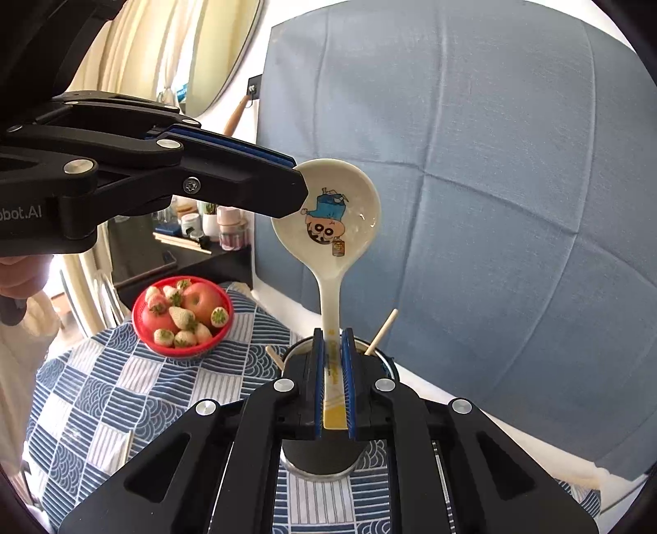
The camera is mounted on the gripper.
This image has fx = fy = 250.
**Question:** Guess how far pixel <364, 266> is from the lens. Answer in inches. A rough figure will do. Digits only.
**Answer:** 15

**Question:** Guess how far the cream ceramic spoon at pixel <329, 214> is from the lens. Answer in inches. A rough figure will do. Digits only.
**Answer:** 4

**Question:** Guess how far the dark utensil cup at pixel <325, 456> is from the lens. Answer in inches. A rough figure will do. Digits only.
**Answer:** 8

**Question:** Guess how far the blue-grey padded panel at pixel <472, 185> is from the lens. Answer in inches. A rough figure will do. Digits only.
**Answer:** 10

